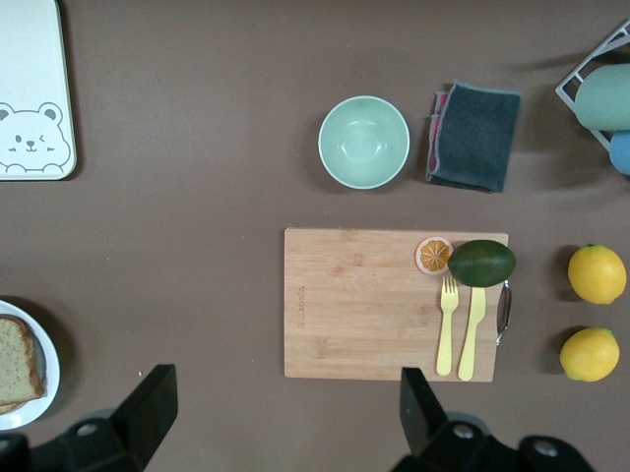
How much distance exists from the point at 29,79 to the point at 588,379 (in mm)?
927

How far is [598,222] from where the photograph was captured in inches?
22.15

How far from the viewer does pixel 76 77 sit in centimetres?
54.9

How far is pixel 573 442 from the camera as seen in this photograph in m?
0.624

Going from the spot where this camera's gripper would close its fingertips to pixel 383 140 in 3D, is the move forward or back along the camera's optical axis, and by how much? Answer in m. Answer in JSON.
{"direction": "forward", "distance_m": 0.369}

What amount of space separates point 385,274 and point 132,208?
15.64 inches

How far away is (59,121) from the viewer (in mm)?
556

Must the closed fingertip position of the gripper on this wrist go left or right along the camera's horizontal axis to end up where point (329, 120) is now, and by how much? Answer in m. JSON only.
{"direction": "right", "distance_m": 0.026}

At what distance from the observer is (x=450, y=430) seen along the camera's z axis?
0.344 feet

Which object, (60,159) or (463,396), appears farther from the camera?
(463,396)

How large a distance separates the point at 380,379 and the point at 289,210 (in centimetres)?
30.1

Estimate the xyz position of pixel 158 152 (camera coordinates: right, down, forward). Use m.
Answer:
(-0.236, -0.126, 0.565)

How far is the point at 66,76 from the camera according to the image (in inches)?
21.54

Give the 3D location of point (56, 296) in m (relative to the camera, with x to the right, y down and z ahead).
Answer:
(-0.421, 0.095, 0.609)

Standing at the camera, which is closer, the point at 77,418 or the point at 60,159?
the point at 60,159

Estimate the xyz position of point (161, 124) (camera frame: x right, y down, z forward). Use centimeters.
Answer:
(-22.9, -16.7, 55.7)

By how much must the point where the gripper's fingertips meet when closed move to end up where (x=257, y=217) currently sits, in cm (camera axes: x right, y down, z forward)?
(-8.0, -9.0, 41.3)

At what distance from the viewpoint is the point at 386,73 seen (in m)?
0.536

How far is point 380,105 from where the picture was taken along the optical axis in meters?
0.500

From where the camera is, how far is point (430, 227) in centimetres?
57.1

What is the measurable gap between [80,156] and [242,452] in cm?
54.6

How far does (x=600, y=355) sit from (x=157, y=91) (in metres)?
0.743

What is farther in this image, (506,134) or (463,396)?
(463,396)

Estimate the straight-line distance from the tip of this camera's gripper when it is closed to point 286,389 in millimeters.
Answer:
498

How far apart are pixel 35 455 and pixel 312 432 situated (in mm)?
600
